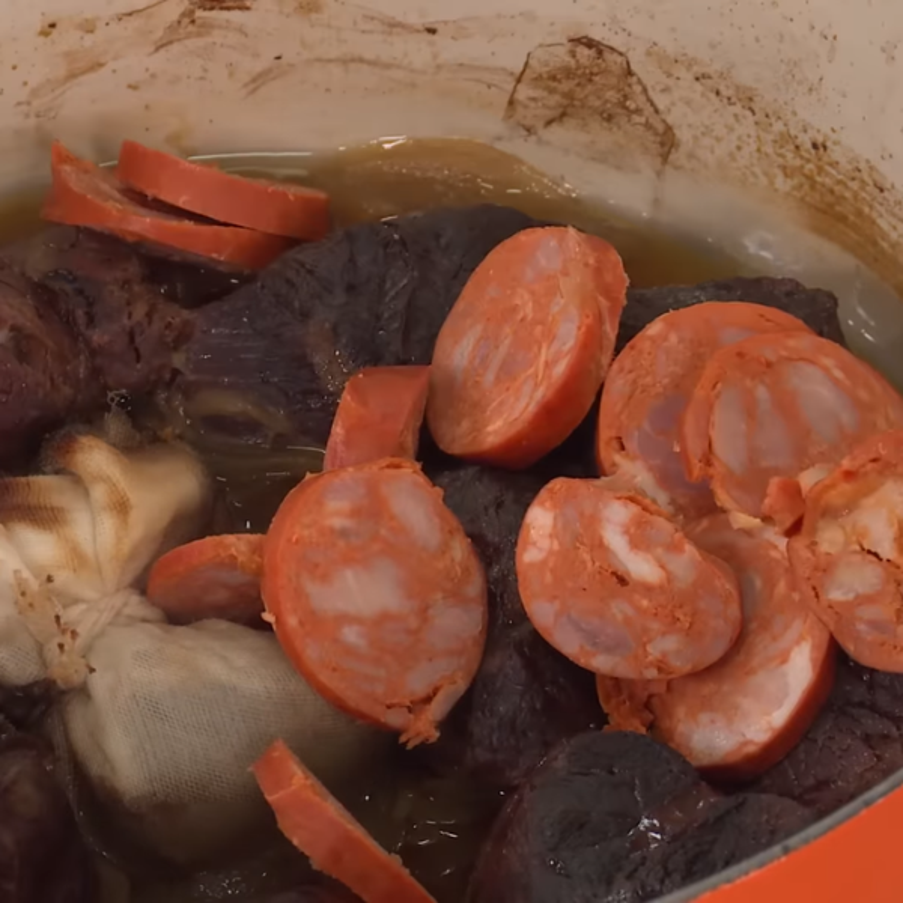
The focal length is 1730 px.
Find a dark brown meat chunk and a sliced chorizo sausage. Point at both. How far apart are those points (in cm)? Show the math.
Dark brown meat chunk: at (334, 318), depth ≈ 27.9 cm
Sliced chorizo sausage: at (377, 595), depth ≈ 25.0 cm
Difference in the image plane ≈ 4.3 cm
Depth difference = 27.9 − 25.0 = 2.9 cm
Distance = √(difference in the image plane² + depth difference²) = √(4.3² + 2.9²) = 5.2 cm
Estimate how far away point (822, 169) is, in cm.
29.1
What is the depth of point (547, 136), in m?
0.310
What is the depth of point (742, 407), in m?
0.248
